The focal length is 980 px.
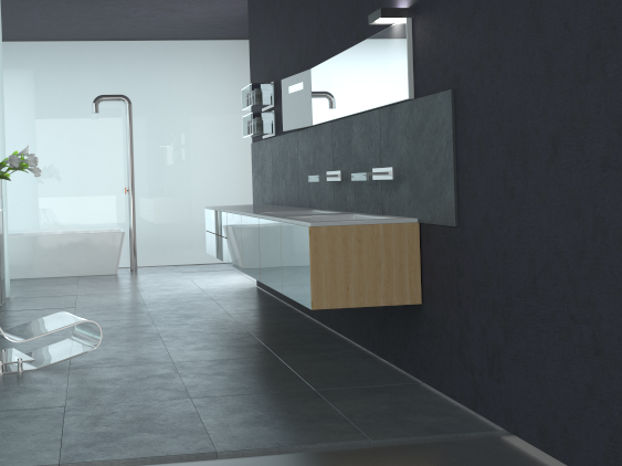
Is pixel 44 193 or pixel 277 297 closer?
pixel 277 297

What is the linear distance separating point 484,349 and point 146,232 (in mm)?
11331

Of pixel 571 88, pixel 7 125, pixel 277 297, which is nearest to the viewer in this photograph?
pixel 571 88

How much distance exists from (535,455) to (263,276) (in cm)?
347

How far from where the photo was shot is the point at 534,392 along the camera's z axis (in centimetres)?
492

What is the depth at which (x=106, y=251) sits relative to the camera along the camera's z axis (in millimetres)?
14898

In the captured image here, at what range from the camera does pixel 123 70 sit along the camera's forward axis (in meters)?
16.0

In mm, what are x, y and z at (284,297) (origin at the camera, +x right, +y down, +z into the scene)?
(-300, 718, 10972)

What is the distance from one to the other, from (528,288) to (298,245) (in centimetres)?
203

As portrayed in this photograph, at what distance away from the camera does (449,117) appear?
579 cm

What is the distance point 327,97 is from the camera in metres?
8.52

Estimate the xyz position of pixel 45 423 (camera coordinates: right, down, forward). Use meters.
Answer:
(-1.53, 1.10, 5.62)

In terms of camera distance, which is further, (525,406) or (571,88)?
(525,406)

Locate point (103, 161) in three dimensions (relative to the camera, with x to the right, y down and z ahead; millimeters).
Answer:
(-3430, -1175, 15969)

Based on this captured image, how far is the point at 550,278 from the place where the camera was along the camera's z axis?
4.68 meters

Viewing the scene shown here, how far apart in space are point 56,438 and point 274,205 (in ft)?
19.0

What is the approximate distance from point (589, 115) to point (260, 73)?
797 centimetres

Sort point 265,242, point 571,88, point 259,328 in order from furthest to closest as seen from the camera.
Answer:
point 259,328 → point 265,242 → point 571,88

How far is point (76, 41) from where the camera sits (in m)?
15.8

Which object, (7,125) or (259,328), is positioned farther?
(7,125)

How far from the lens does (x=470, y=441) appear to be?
5171 millimetres

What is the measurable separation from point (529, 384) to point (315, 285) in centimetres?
173

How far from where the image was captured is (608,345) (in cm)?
421
